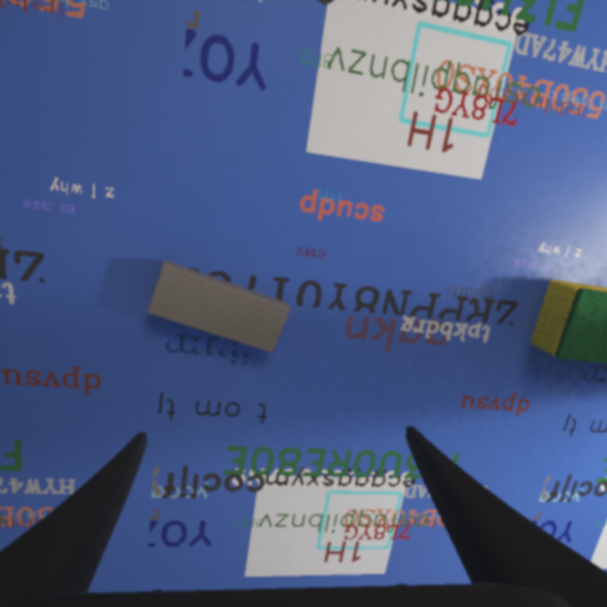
The block at [217, 306] is at a depth of 34.8 cm.
In terms of distance to the camera, between the surface at [29, 328] and the surface at [494, 258] the larger belongs to the surface at [494, 258].
The distance of the sponge at [594, 325] from the block at [217, 306] is about 29.6 cm.
The sponge at [594, 325] is at a depth of 40.0 cm.
Measured from the camera, the surface at [497, 40] is 36.3 cm away.
